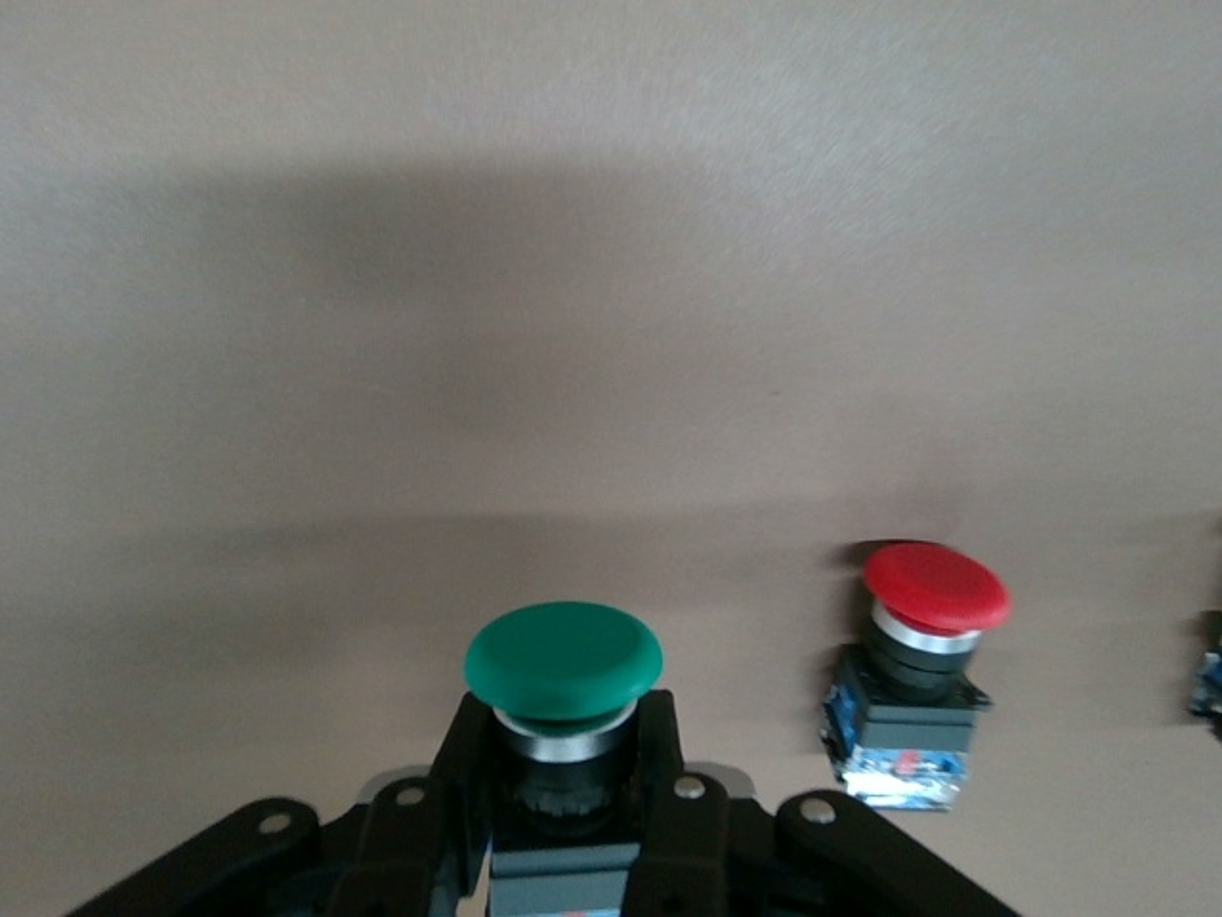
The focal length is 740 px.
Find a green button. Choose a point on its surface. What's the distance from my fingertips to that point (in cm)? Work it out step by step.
Where the fingertips would meet: pixel (567, 730), depth: about 16.4 cm
Green button: pixel (558, 660), depth: about 14.0 cm
Forward = object depth - fingertip depth = 14.0 - 16.4 = -2.4 cm
Right of the fingertips: about 0.0 cm
Down from the fingertips: about -2.2 cm
Distance = sqrt(forward^2 + right^2 + down^2) = sqrt((-2.4)^2 + 0.0^2 + (-2.2)^2) = 3.3 cm
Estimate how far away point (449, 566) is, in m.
0.22
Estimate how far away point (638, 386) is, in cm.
20.1
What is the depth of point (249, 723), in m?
0.24
